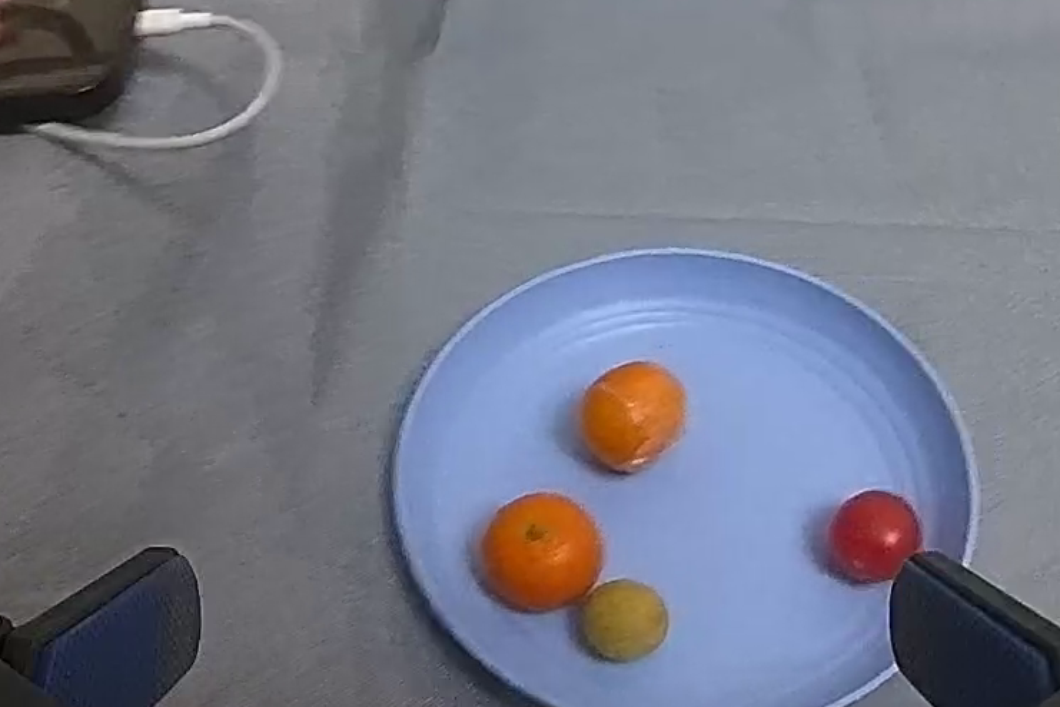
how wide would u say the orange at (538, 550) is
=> Around 3.8 centimeters, I'd say.
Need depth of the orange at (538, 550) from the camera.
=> Looks like 32.7 centimeters.
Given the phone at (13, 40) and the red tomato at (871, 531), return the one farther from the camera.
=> Probably the red tomato.
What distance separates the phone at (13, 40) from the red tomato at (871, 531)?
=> Approximately 31.3 centimeters.
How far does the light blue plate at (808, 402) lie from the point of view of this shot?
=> I'd estimate 39.0 centimeters.
